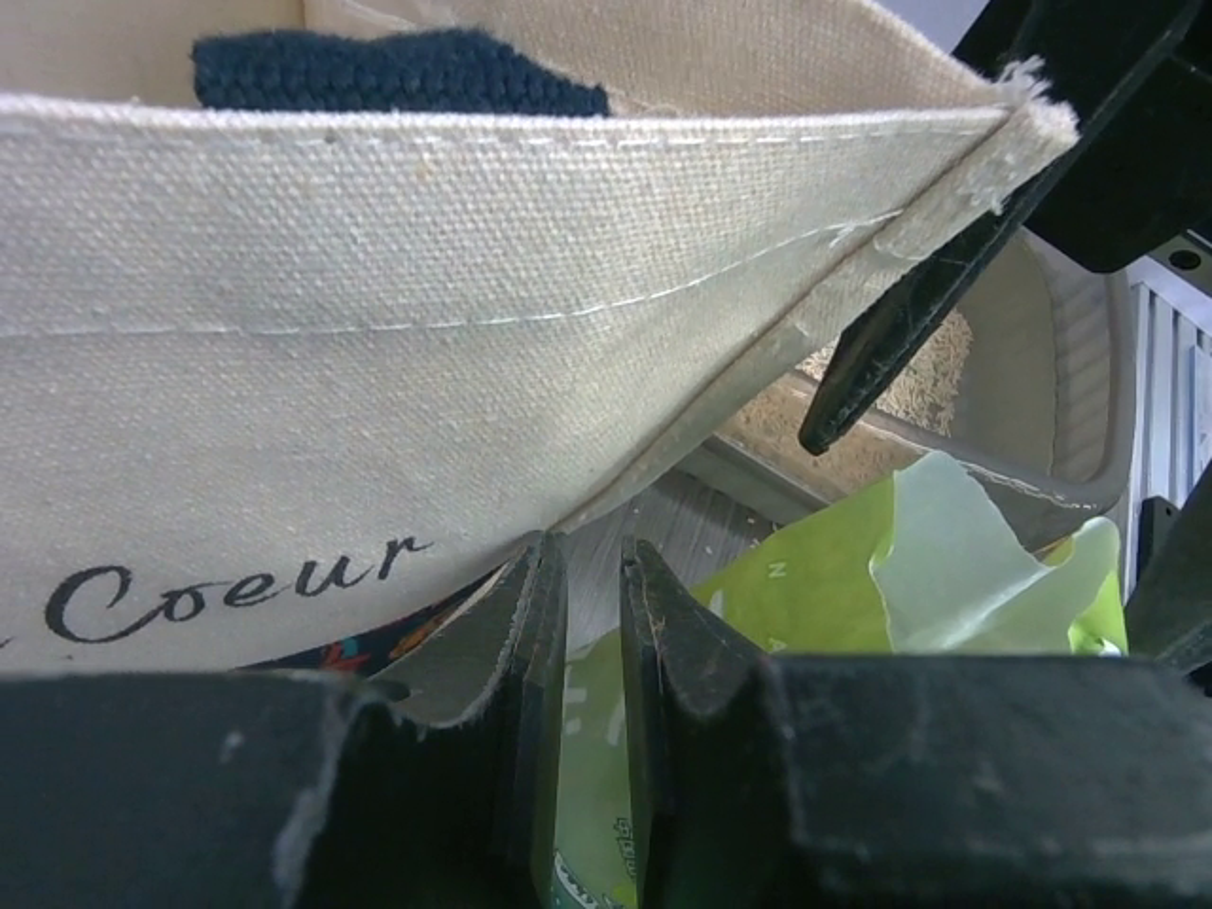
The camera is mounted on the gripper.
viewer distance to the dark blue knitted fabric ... 0.061 metres.
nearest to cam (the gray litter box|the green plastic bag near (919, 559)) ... The green plastic bag.
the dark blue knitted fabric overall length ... 0.031 metres.
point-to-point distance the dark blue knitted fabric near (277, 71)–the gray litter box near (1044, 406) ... 0.436 metres.
